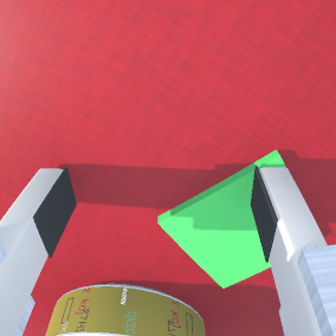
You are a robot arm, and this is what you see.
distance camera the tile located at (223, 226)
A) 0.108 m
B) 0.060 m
A
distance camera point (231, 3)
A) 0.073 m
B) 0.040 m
A
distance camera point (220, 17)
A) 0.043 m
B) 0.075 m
B
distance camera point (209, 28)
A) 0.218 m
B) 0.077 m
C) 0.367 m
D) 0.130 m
B
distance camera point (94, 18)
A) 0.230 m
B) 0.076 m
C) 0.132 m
B
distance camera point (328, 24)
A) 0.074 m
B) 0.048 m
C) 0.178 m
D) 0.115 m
A
